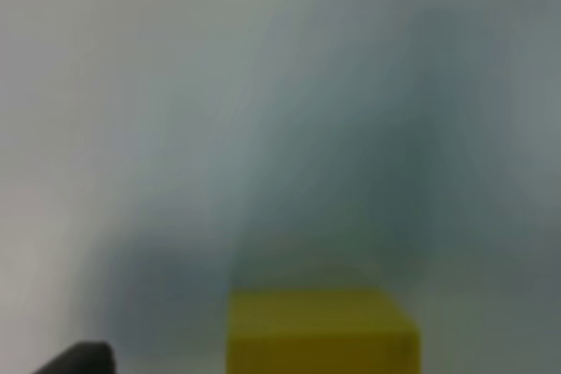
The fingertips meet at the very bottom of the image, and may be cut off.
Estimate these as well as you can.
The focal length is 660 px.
[request] How far are the gripper fingertips from the yellow block at (x=325, y=361)?
[reply] About 0.016 meters.
